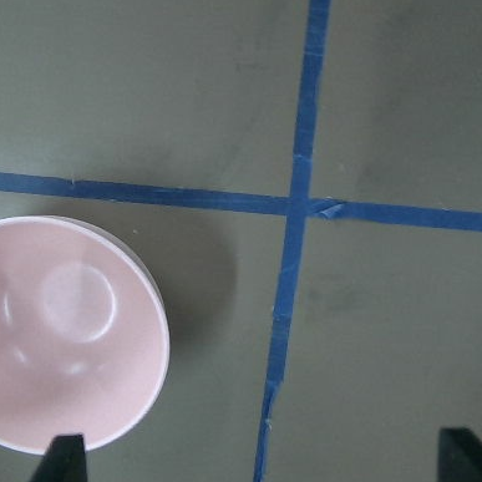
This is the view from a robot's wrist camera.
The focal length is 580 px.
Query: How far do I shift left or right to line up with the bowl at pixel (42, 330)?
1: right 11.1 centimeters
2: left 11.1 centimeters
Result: 2
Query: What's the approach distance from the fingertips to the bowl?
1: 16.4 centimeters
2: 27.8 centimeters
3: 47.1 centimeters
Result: 1
